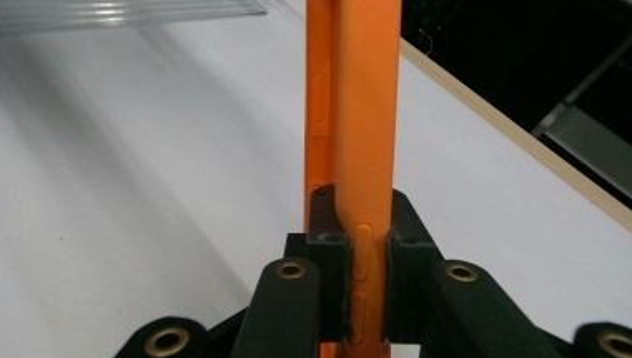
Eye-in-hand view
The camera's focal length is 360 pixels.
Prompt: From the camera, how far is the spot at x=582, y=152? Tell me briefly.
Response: 136.6 cm or so.

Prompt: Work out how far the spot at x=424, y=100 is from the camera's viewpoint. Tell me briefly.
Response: Somewhere near 36.2 cm.

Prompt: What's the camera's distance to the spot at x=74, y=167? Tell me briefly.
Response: The camera is 18.9 cm from the spot at x=74, y=167.

